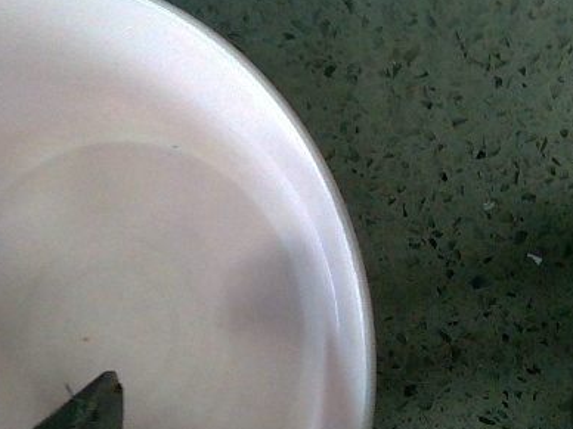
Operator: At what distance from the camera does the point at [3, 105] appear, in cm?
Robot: I'd say 12.7 cm.
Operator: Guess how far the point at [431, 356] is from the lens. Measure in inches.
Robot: Close to 4.6 in.
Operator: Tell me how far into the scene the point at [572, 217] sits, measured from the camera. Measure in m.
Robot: Looks like 0.117 m.
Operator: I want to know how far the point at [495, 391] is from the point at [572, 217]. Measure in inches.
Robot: About 1.5 in.
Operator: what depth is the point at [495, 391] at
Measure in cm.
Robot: 11.5 cm.
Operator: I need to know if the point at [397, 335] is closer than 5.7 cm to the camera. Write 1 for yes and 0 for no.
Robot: 0
